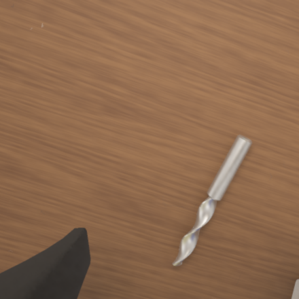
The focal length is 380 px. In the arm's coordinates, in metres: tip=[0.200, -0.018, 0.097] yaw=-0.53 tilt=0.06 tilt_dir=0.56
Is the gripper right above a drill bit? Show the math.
Drill bit: pixel (214, 195)
Going straight down, the gripper lands at: (197, 194)
Gap right in the image: about 0.010 m
Gap up in the image: about 0.003 m
Image right, in the arm's axes = (cos(yaw), sin(yaw)) = (cos(-0.53), sin(-0.53)) = (0.863, -0.506)
Image up, in the arm's axes = (-sin(yaw), cos(yaw)) = (0.506, 0.863)
Move = gap right * image right + gap up * image up = 0.010 * (0.863, -0.506) + 0.003 * (0.506, 0.863) = (0.010, -0.002) m
Goal = tip + move = (0.200, -0.018) + (0.010, -0.002) = (0.210, -0.020) m
Distance to move = sqrt(0.010^2 + (-0.002)^2) = 0.010 m
Lined up (within 0.02 m)? 0.010 < 0.02, so yes
